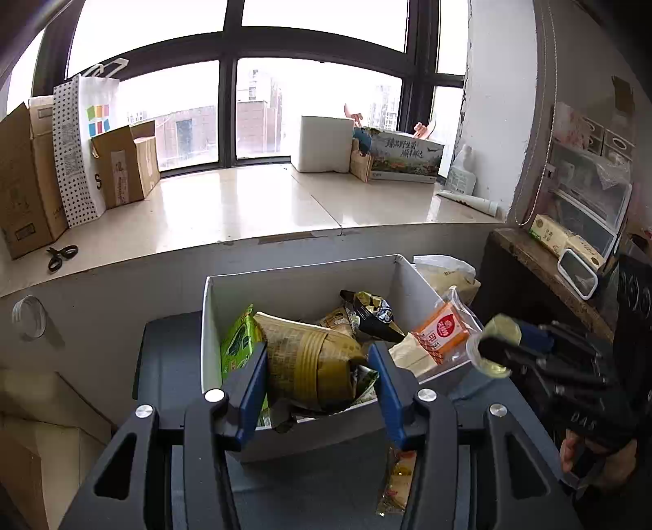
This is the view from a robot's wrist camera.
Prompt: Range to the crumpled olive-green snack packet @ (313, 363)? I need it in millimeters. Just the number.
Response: 99

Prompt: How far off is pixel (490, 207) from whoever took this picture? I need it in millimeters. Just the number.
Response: 590

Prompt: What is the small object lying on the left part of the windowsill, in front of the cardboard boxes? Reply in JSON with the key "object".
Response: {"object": "scissors"}

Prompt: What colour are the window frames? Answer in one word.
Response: Black

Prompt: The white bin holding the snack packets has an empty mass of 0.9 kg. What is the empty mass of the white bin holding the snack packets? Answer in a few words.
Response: 0.9 kg

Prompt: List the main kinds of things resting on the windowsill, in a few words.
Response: cardboard boxes, paper bag, scissors, white box, bottle, tube

